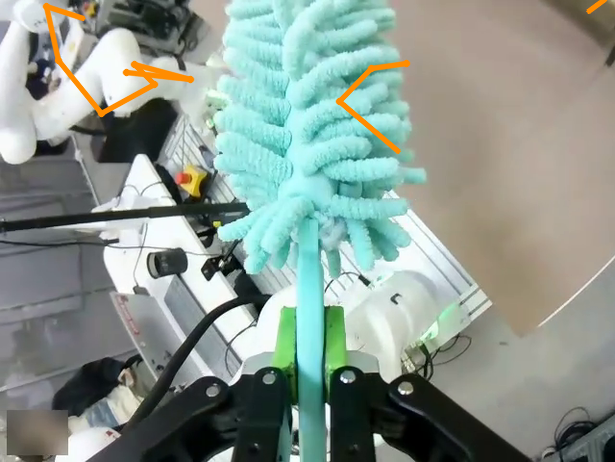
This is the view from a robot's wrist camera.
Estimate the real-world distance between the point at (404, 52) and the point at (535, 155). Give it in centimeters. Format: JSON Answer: {"estimate_cm": 29}
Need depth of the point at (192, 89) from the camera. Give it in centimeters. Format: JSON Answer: {"estimate_cm": 87}
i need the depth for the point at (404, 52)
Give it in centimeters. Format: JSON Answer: {"estimate_cm": 54}
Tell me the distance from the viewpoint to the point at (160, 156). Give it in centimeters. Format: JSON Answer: {"estimate_cm": 120}
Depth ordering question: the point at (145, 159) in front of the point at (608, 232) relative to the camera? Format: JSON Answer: {"estimate": false}
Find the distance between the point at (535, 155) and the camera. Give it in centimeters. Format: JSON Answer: {"estimate_cm": 45}
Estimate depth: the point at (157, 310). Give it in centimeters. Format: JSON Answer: {"estimate_cm": 108}
